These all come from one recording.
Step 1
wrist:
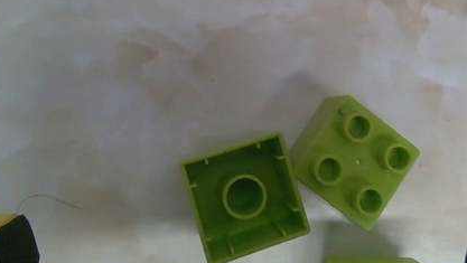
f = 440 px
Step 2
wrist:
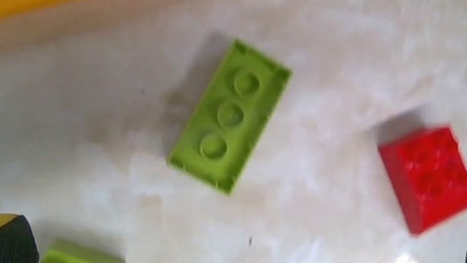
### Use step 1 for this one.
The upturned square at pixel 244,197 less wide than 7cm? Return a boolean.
true

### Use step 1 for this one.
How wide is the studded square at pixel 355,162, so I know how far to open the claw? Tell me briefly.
It measures about 3.5cm.

